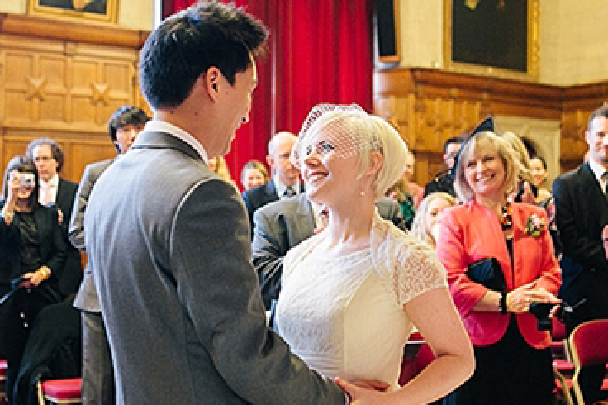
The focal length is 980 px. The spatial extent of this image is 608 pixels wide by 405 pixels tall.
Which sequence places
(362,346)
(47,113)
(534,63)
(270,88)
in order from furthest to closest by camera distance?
(534,63)
(270,88)
(47,113)
(362,346)

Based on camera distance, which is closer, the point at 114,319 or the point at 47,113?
the point at 114,319

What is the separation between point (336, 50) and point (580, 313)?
727 cm

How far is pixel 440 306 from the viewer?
2.31 meters

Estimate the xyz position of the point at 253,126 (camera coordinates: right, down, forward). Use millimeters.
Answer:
(-595, -899, 11585)

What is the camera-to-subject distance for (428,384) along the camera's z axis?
2.23m

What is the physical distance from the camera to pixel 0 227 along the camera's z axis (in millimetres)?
5870

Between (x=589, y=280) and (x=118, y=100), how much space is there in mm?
5876

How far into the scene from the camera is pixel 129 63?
10.2 metres

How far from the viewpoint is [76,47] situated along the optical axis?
32.6 feet

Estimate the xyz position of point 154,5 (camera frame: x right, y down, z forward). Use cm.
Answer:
(-169, -223, 1107)

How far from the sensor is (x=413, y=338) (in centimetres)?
454

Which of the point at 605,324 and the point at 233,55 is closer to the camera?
the point at 233,55

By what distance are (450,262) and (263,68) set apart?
26.8 feet

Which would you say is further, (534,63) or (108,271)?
(534,63)

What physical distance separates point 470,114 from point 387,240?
10.9 meters

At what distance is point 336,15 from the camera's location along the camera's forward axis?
40.9 feet

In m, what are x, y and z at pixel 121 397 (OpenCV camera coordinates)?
(-0.36, 0.39, 1.97)

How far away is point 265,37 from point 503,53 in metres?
12.0

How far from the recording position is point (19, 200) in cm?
600

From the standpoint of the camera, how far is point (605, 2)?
45.1ft

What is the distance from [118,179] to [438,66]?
11.1 m

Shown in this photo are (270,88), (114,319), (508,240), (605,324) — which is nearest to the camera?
(114,319)
